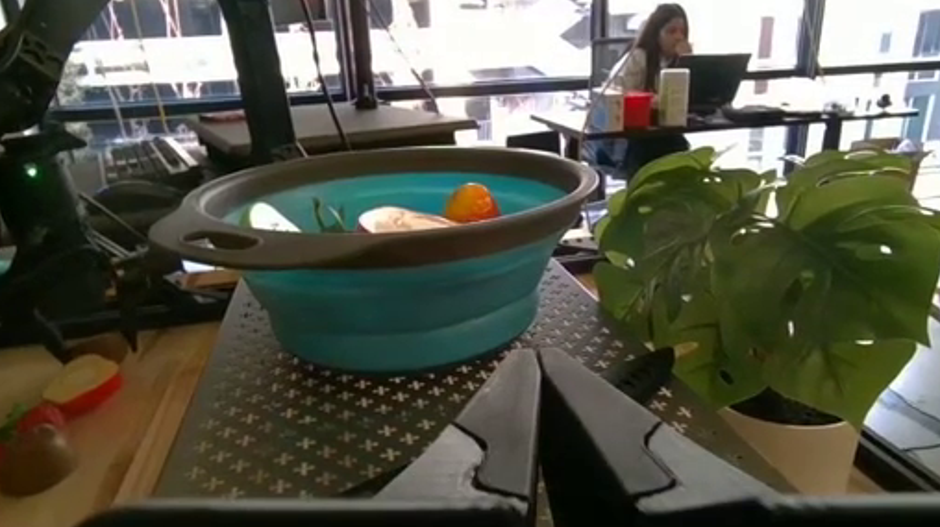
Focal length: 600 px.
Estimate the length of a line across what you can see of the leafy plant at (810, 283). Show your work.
Actual size ≈ 15.2 cm
Edge pixels: (672, 156), (901, 366)
Size in the image = √((901 - 672)² + (366 - 156)²) = 311 px
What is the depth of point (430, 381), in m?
0.277
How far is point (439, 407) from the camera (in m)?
0.257
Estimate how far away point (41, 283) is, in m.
0.513
